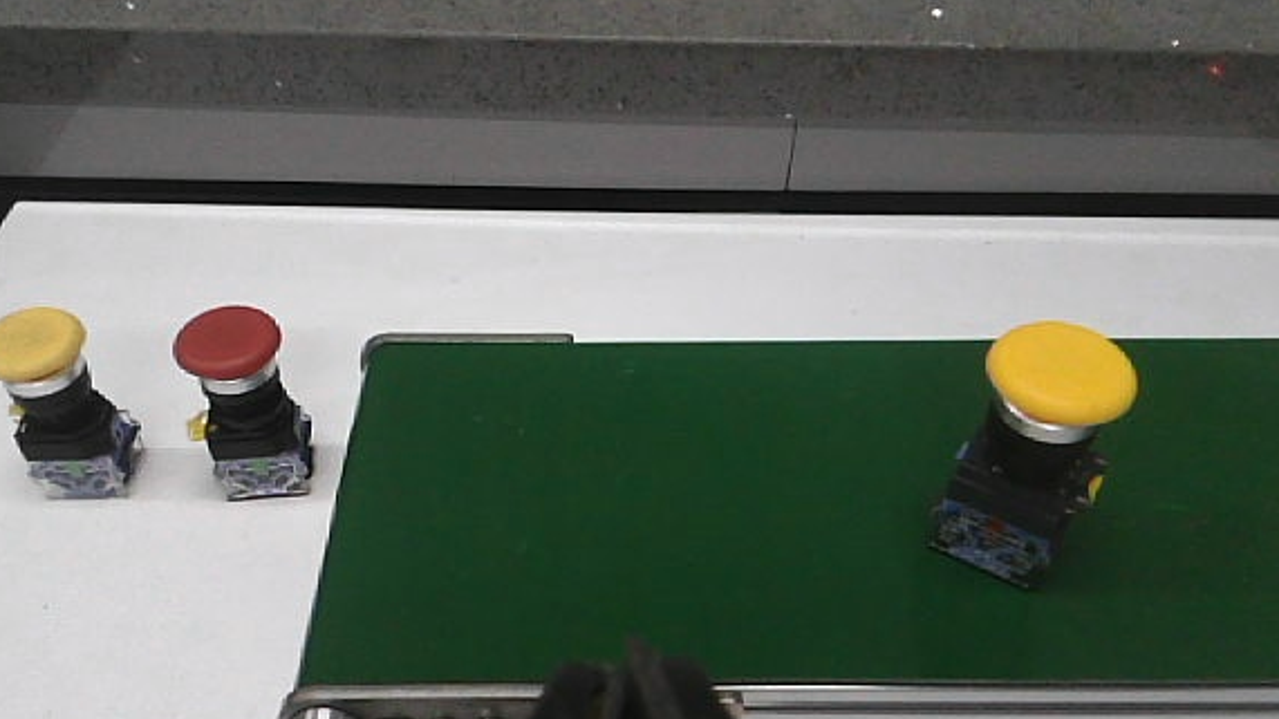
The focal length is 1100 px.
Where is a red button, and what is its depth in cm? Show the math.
Pixel: (229, 341)
Endpoints: (178, 360), (276, 327)
Span in the image = sqrt((276 - 178)^2 + (360 - 327)^2) = 103 px
True span: about 3.6 cm
Depth = focal length * true span / span in the image = 1100 * 3.6 / 103 = 38.4 cm
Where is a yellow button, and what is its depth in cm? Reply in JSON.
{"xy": [1060, 372], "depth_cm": 30.8}
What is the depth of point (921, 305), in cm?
53.9
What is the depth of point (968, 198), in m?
0.594
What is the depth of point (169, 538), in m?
0.440
